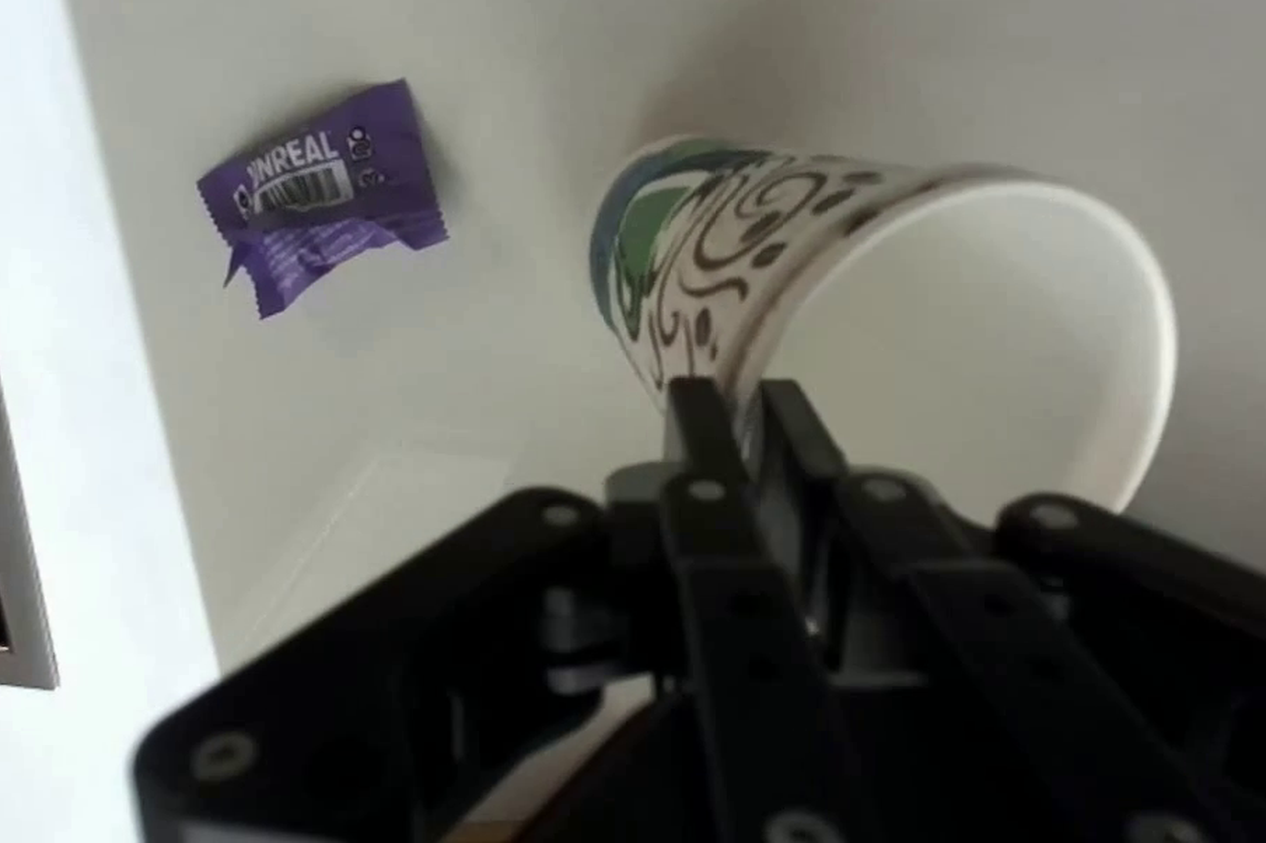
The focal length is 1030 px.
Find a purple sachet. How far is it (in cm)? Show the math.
Position in the image: (315, 196)
Endpoints: (227, 241), (424, 156)
Span in pixels = sqrt((424 - 227)^2 + (241 - 156)^2) = 215 px
Physical span: about 6.5 cm
Depth = focal length * physical span / span in pixels = 1030 * 6.5 / 215 = 31.1 cm
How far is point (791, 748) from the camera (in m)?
0.077
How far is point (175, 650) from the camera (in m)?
0.387
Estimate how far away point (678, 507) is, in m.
0.124
